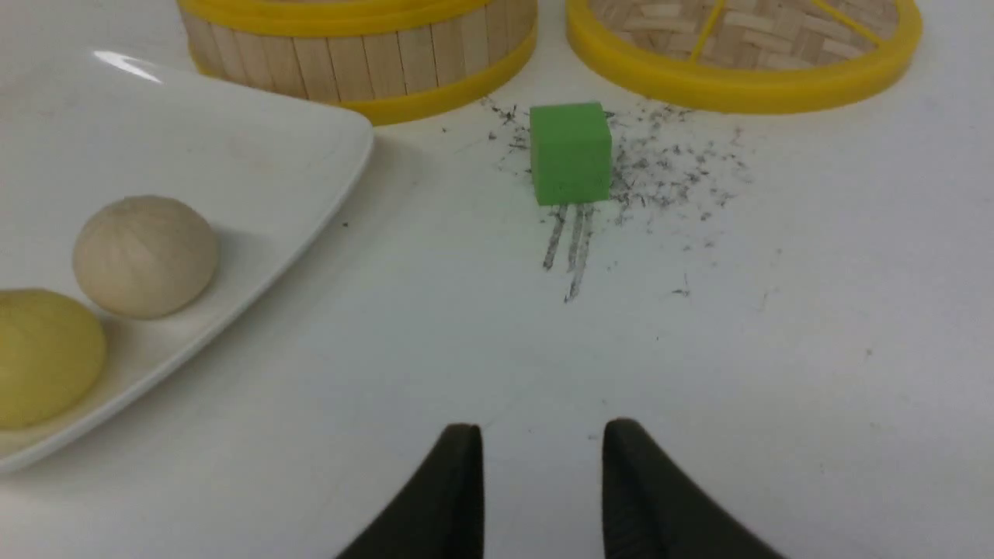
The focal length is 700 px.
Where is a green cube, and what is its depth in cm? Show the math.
Position in the image: (571, 133)
Opposite edges: (568, 104), (574, 203)
Size in the image = sqrt((574 - 568)**2 + (203 - 104)**2) = 99 px
True size ~ 4.7 cm
Depth = focal length * true size / size in the image = 700 * 4.7 / 99 = 33.2 cm
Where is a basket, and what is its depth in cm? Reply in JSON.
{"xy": [398, 59], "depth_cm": 37.5}
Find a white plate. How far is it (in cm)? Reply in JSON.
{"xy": [122, 126], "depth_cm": 39.5}
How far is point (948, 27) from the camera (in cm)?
45.7
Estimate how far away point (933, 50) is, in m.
0.437
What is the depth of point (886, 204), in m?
0.335
